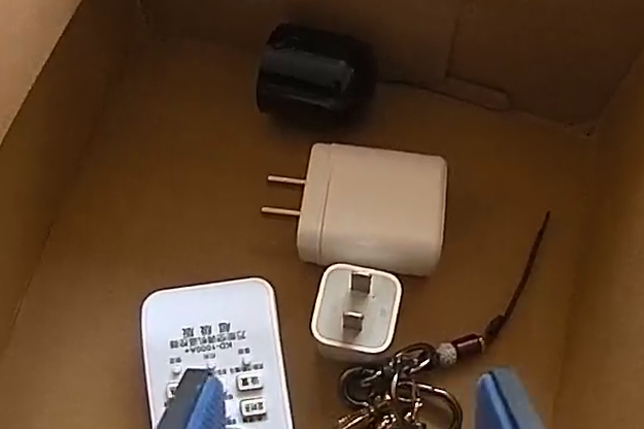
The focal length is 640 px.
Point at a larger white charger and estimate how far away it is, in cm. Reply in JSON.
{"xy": [376, 207], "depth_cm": 21.8}
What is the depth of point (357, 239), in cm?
21.4
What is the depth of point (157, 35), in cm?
27.2
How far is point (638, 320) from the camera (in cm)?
16.2
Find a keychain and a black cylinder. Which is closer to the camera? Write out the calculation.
Keychain: pixel (397, 414), depth ≈ 20.7 cm
Black cylinder: pixel (314, 78), depth ≈ 23.4 cm
Comparison: 20.7 < 23.4
Closer: keychain
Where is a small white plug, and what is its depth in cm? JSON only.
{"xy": [358, 316], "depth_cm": 19.5}
